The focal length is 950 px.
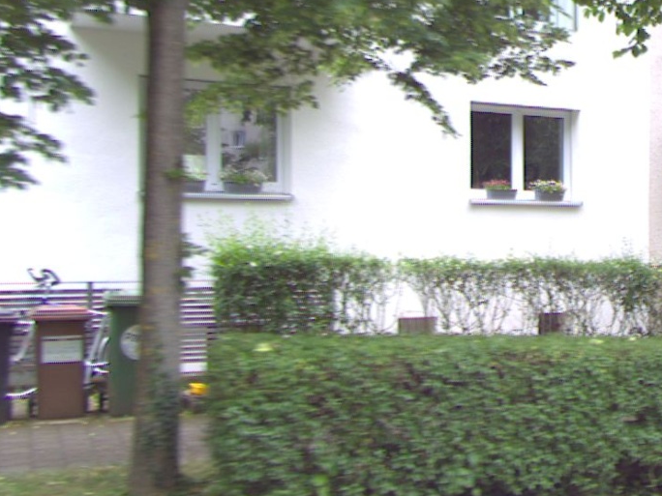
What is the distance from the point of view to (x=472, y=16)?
19.0 ft

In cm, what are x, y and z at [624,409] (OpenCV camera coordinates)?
(165, 88, 519)

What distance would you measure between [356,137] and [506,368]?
24.4 feet

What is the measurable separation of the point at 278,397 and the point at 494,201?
8560 millimetres

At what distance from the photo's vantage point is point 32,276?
35.1 ft

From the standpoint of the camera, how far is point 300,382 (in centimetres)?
453

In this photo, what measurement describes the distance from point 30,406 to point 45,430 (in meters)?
1.01

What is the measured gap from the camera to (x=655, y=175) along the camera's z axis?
1371 centimetres

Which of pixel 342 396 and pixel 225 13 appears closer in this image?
pixel 342 396

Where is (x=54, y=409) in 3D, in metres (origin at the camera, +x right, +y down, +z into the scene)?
(-2.25, 1.31, 8.67)

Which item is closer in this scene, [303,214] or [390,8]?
[390,8]

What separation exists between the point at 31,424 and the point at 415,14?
15.9 ft

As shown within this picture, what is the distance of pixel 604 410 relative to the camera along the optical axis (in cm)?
505

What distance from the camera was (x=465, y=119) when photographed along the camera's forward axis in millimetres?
12510

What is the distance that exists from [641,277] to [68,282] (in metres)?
6.01

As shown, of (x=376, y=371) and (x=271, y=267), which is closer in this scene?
(x=376, y=371)

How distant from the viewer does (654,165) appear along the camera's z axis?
1369 cm

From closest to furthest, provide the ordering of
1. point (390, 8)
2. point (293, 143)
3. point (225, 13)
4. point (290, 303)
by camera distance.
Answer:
point (390, 8), point (225, 13), point (290, 303), point (293, 143)

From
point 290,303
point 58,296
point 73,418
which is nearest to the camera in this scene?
point 73,418

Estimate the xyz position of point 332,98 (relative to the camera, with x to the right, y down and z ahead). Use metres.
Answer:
(0.05, -1.77, 11.95)

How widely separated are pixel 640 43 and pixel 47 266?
260 inches

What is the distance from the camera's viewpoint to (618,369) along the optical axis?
5096 mm

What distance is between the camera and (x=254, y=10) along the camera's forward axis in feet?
18.9
